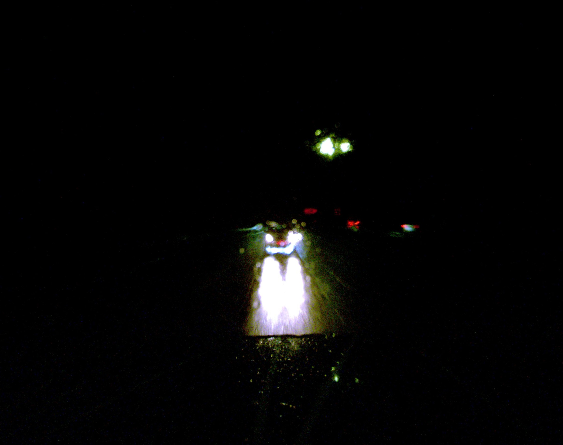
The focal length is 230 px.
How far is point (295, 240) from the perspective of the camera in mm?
11840

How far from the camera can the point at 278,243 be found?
11.1 m

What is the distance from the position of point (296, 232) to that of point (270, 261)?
2333mm

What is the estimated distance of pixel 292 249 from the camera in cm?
1188

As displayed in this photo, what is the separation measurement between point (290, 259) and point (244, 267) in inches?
87.8

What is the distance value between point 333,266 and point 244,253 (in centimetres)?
528

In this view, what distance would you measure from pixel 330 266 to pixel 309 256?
214 cm

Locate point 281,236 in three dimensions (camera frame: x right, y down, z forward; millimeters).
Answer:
(-14, 745, 11787)

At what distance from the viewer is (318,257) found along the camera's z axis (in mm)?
9882

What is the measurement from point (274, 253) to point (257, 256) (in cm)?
81

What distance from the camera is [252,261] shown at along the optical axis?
9374 mm

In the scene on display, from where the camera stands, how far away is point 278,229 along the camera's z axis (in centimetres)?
1169

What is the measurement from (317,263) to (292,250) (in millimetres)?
3439

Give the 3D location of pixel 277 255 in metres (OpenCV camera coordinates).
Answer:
(-0.21, 1.59, 10.99)

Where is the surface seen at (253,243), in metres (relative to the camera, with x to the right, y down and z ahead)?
(-2.10, 1.55, 16.77)

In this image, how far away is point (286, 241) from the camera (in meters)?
11.6

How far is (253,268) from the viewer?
8.04 metres

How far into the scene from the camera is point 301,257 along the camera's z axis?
10.1 meters
